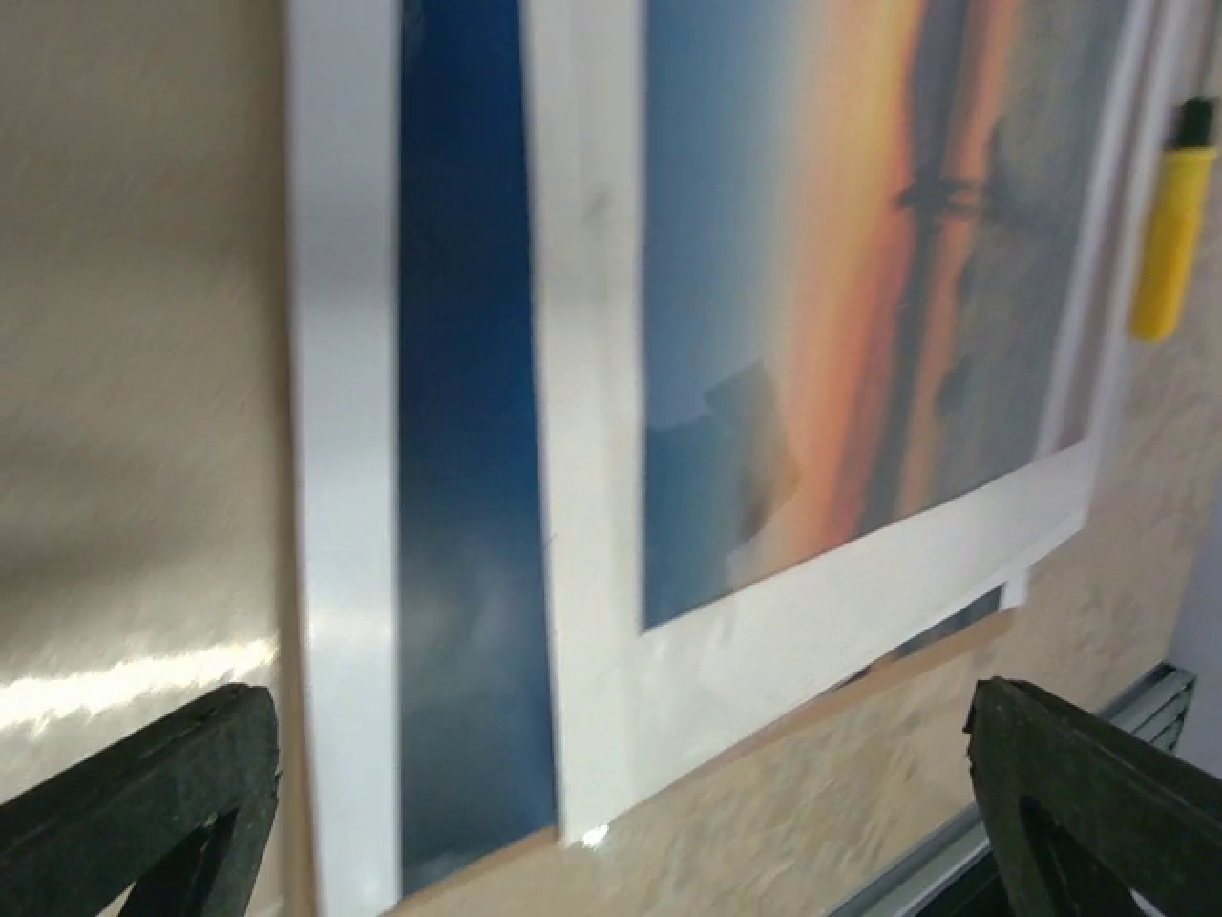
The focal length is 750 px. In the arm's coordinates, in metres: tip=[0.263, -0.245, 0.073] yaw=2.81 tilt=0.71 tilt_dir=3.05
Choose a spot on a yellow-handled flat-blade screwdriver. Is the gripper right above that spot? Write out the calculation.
Yellow-handled flat-blade screwdriver: pixel (1173, 230)
Going straight down, the gripper lands at: (422, 576)
Offset right in the image ≈ 0.346 m
Offset up in the image ≈ 0.060 m
Image right, in the arm's axes = (cos(yaw), sin(yaw)) = (cos(2.81), sin(2.81)) = (-0.946, 0.326)
Image up, in the arm's axes = (-sin(yaw), cos(yaw)) = (-0.326, -0.946)
Move = offset right × image right + offset up × image up = 0.346 × (-0.946, 0.326) + 0.060 × (-0.326, -0.946) = (-0.347, 0.056) m
Target = tip + move = (0.263, -0.245) + (-0.347, 0.056) = (-0.084, -0.189) m
Distance to move = √((-0.347)² + 0.056²) = 0.351 m
Lined up (within 0.02 m)? 0.351 ≥ 0.02, so no
